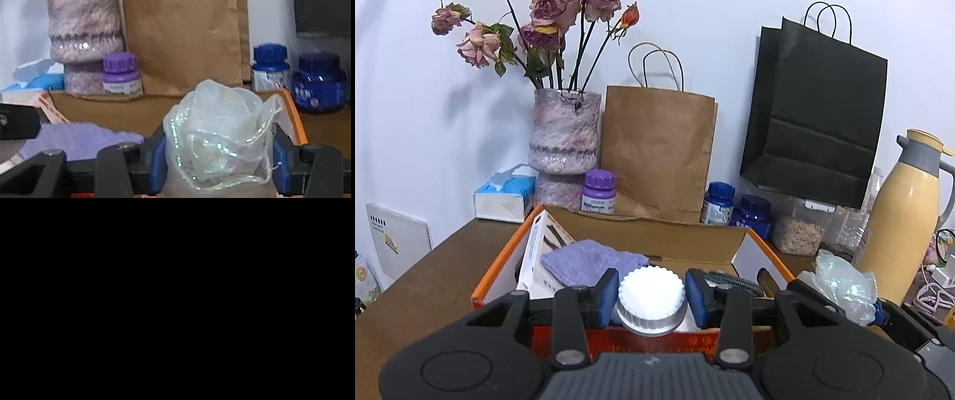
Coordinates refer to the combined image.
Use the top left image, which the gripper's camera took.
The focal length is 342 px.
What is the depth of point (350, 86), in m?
0.51
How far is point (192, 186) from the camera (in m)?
0.10
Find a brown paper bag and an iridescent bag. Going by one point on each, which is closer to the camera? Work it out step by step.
Brown paper bag: at (182, 13), depth ≈ 51.5 cm
Iridescent bag: at (218, 146), depth ≈ 10.8 cm
Comparison: 10.8 < 51.5
Answer: iridescent bag
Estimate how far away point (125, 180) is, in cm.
7.6
